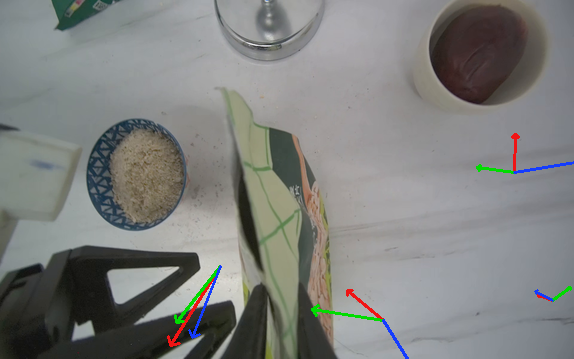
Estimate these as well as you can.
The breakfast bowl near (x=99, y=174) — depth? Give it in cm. 23.1 centimetres
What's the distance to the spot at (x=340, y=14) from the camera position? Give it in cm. 27.5 centimetres
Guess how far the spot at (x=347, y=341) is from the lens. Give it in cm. 25.5 centimetres
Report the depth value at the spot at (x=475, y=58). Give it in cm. 19.5 centimetres
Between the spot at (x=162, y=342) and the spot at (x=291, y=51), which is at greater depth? The spot at (x=291, y=51)
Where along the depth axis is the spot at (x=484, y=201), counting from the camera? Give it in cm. 25.2 centimetres
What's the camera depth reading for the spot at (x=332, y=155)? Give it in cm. 26.7 centimetres
